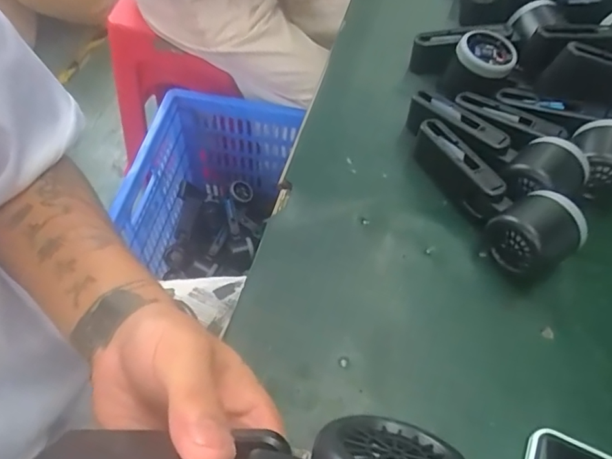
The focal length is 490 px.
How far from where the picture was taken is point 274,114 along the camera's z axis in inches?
38.86

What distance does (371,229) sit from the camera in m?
0.44

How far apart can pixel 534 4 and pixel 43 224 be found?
53.4 centimetres

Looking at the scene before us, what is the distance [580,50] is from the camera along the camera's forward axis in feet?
1.56

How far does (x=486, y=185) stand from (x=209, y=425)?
32.7 cm

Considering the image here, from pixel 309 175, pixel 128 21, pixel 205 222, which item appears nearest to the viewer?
pixel 309 175

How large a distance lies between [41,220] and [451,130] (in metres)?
0.35

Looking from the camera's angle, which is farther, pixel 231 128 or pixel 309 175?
pixel 231 128

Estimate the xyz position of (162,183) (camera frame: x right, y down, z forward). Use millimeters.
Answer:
(-307, -97, 1028)

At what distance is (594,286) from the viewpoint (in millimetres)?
432

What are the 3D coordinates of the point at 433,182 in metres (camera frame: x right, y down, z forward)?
(0.120, -0.044, 0.474)

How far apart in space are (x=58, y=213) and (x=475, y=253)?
33.7 cm

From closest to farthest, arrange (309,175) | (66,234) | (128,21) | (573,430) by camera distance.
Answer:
(66,234), (573,430), (309,175), (128,21)

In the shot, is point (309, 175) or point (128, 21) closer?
point (309, 175)

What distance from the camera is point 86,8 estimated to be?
1.69m

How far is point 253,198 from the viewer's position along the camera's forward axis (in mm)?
1218

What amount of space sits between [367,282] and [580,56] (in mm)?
292

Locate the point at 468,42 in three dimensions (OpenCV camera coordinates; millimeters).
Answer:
(161, -187, 504)

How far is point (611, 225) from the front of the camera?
45.8 centimetres

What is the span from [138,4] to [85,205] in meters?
0.75

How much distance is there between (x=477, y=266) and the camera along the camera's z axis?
0.43m

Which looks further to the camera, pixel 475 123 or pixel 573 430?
pixel 475 123

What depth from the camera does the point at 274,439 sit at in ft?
0.63
